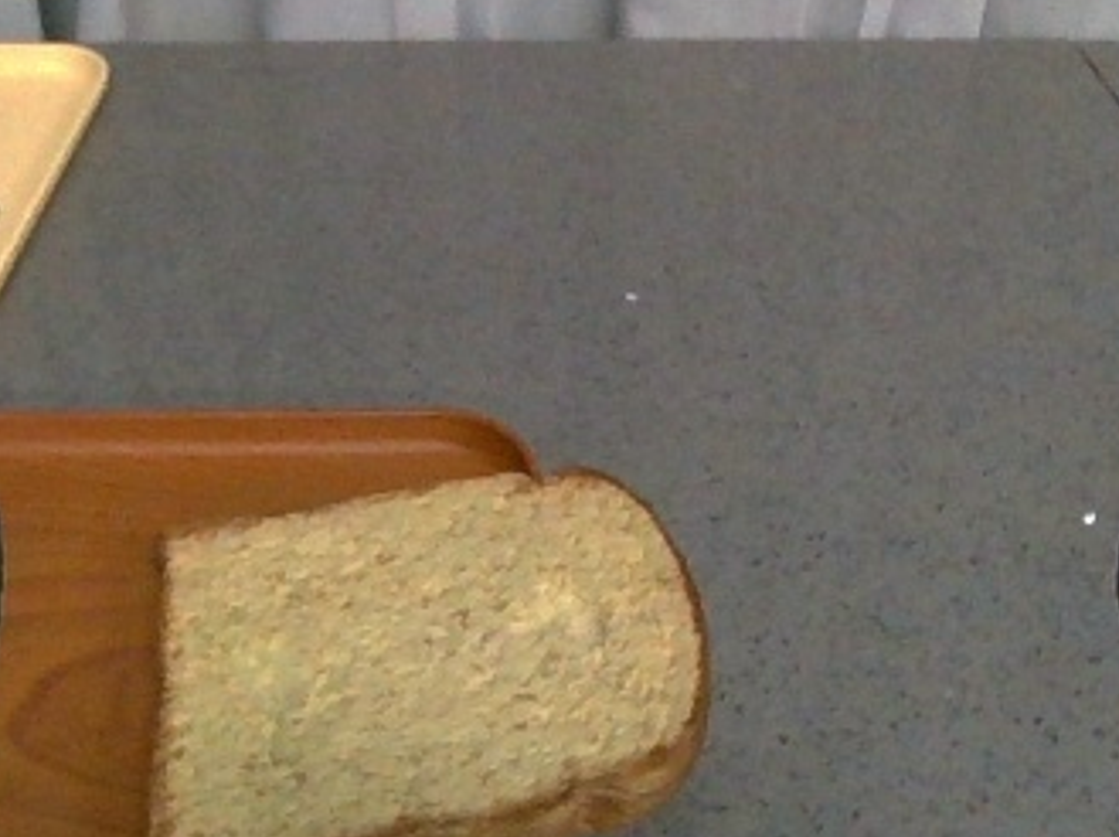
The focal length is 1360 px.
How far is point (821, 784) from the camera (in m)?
0.35
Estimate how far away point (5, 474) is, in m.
0.44
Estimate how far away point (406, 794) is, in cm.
32.1
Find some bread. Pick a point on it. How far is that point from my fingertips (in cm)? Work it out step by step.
Where the fingertips would meet: at (556, 524), depth ~ 10.0 cm
Bread: at (430, 682), depth ~ 34.5 cm
Forward = object depth - fingertip depth = 34.5 - 10.0 = 24.5 cm
Right of the fingertips ~ -1.3 cm
Down from the fingertips ~ 9.5 cm
Distance = sqrt(forward**2 + right**2 + down**2) = sqrt(24.5**2 + (-1.3)**2 + 9.5**2) = 26.3 cm
